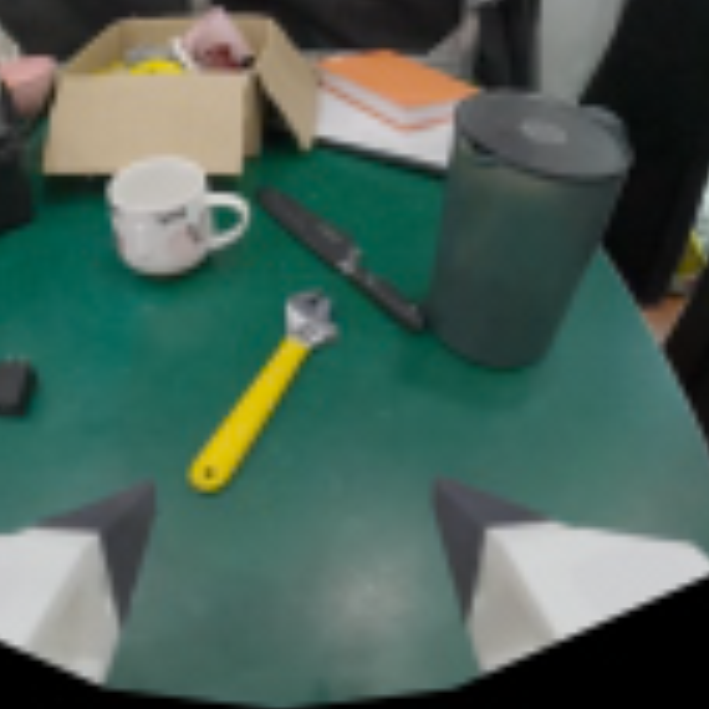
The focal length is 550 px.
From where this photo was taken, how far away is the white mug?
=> 42.1 cm
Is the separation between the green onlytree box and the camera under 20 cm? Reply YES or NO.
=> no green onlytree box in this image
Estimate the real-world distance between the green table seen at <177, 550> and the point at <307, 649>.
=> 10.3 cm
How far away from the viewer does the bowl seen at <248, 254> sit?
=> not in frame
